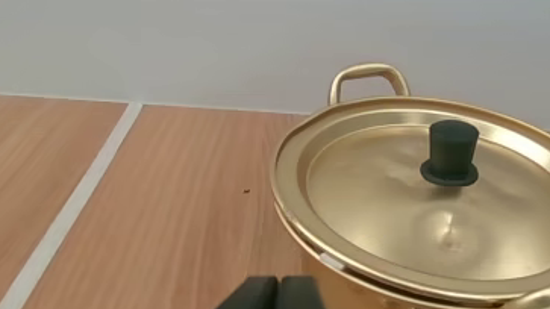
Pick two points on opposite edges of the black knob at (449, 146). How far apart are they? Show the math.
Actual span ≈ 3.2 cm
Edge pixels: (448, 187), (451, 120)
Span in pixels = √((451 − 448)² + (187 − 120)²) = 67 px
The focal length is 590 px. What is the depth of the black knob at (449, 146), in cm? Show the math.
Depth = focal length × actual span / span in pixels = 590 × 3.2 / 67 = 28.2 cm
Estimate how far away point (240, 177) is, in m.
0.41
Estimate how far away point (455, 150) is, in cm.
27.4
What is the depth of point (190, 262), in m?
0.33
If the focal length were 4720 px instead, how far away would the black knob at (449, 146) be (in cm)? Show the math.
Depth = focal length × actual span / span in pixels = 4720 × 3.2 / 67 = 225.4 cm
